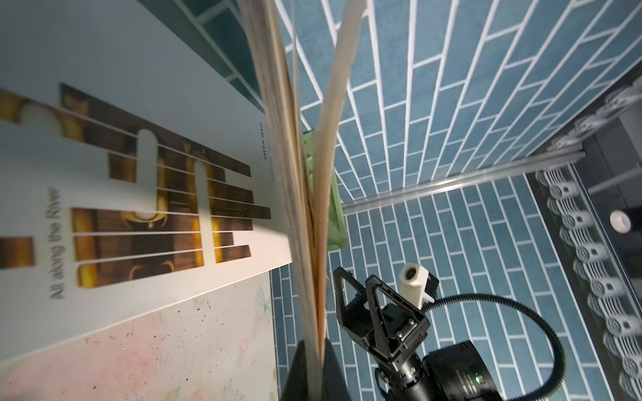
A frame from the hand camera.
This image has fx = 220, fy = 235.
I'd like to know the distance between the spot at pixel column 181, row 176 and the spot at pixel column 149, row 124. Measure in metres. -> 0.032
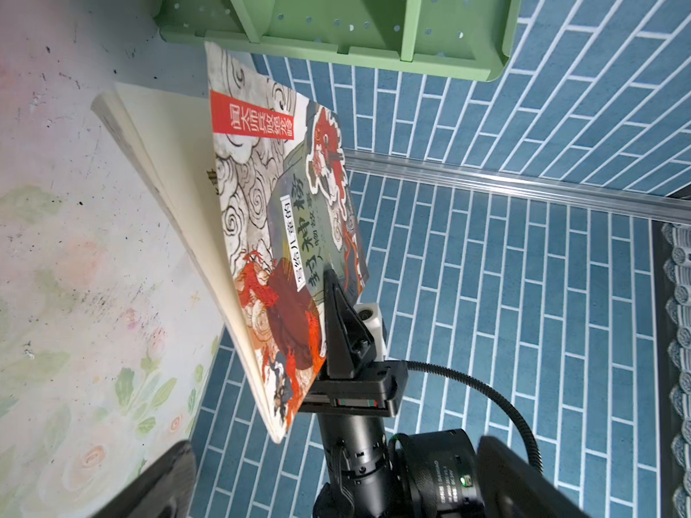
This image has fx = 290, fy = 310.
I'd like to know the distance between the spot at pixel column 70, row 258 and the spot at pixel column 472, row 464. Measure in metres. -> 0.393
